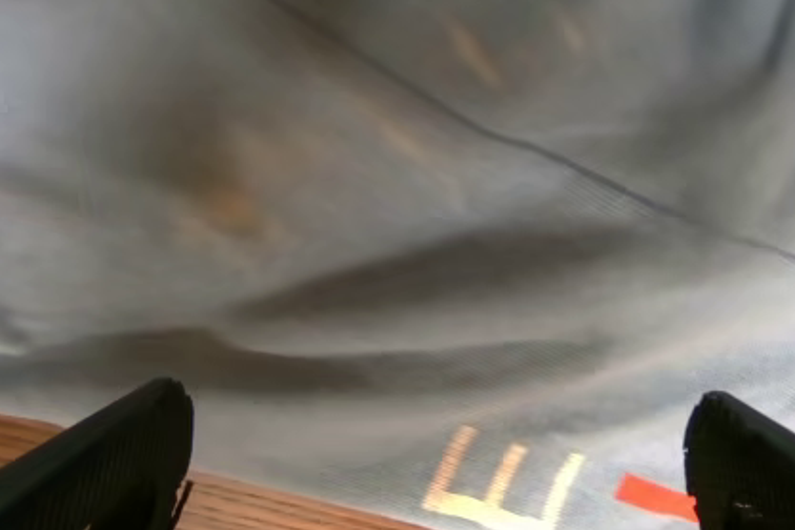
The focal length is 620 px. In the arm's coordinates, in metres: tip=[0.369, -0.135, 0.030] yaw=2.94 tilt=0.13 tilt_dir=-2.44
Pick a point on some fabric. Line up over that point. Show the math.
Fabric: pixel (456, 203)
Spot straight below the gripper: (427, 302)
Offset right in the picture ≈ 0.006 m
Offset up in the picture ≈ 0.023 m
Picture right, in the arm's axes = (cos(yaw), sin(yaw)) = (cos(2.94), sin(2.94)) = (-0.980, 0.200)
Picture up, in the arm's axes = (-sin(yaw), cos(yaw)) = (-0.200, -0.980)
Move = offset right × picture right + offset up × picture up = 0.006 × (-0.980, 0.200) + 0.023 × (-0.200, -0.980) = (-0.010, -0.021) m
Target = tip + move = (0.369, -0.135) + (-0.010, -0.021) = (0.359, -0.156) m
Length of the move = √((-0.010)² + (-0.021)²) = 0.023 m
Lined up already (within 0.02 m)? 0.023 ≥ 0.02, so no
